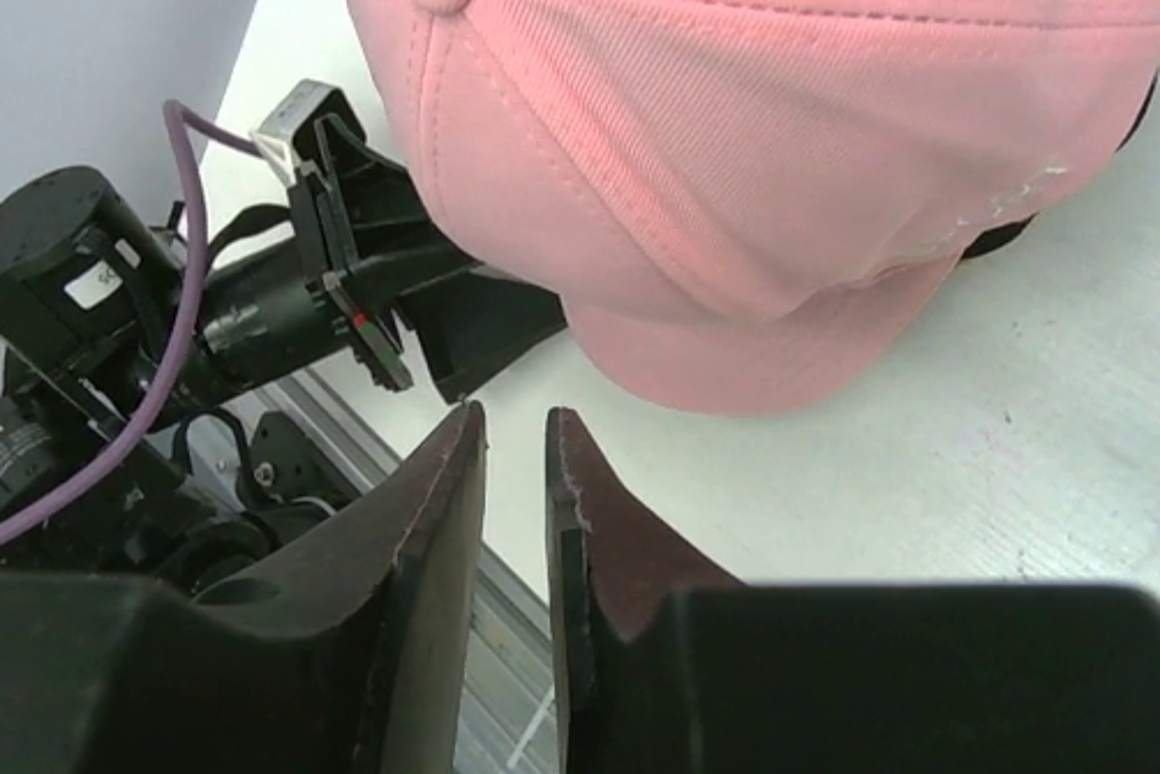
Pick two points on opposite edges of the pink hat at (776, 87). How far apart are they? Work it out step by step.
Real size ≈ 15.6 cm
Endpoints: (380, 87), (1147, 87)
Apparent size = 1147 - 380 = 767 px
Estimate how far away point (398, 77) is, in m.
0.186
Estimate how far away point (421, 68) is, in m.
0.178
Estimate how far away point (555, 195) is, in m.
0.182
